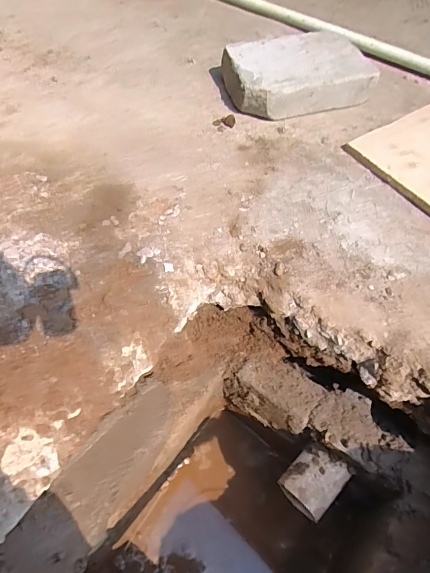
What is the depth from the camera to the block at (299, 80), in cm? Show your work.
Edge pixels: (226, 90), (377, 67)
Physical size across the line of sight ≈ 35.4 cm
Size in pixels = √((377 - 226)² + (90 - 67)²) = 153 px
Focal length ≈ 390 px
Distance = focal length × physical size / size in pixels = 390 × 35.4 / 153 = 90.2 cm
